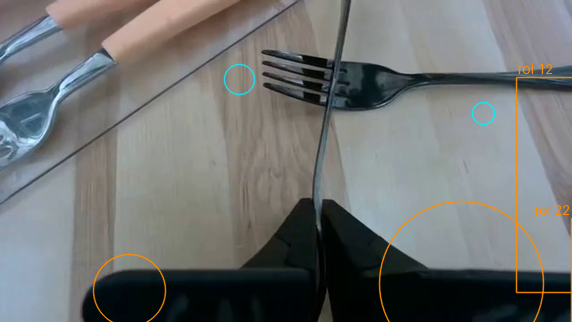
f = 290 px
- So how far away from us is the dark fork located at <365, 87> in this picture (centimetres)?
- 12.3 cm
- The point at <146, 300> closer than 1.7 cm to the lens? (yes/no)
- no
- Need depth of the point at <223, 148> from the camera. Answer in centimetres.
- 11.6 cm
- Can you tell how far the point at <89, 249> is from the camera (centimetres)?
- 10.3 cm
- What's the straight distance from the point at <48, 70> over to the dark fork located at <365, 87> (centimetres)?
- 13.0 cm
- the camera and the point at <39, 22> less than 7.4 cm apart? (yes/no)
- no
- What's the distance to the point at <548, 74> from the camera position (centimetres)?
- 13.1 cm
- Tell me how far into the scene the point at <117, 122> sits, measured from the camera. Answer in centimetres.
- 11.6 cm
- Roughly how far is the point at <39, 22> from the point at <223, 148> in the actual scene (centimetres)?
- 8.8 cm
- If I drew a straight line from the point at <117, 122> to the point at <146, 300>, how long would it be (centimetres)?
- 10.2 cm
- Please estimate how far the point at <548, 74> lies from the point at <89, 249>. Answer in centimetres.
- 20.4 cm
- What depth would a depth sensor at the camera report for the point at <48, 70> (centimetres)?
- 11.6 cm
